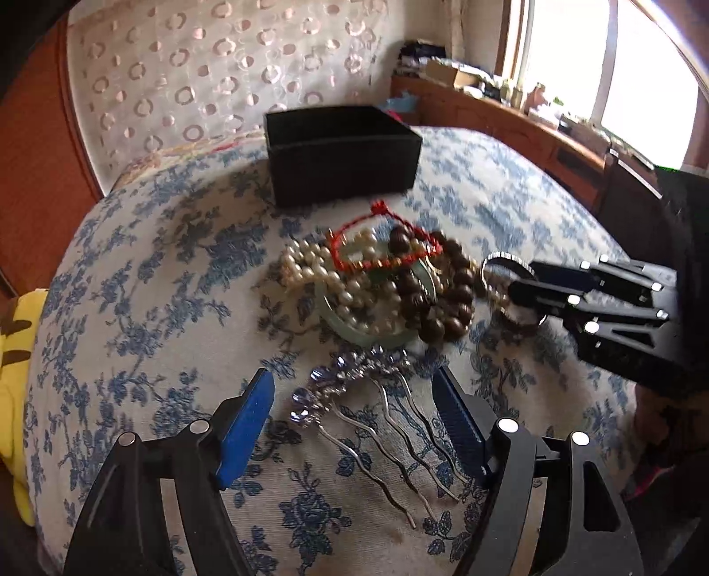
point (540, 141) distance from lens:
90.0 cm
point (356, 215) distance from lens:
21.2 cm
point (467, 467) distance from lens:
7.2 cm
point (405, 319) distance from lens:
13.7 cm
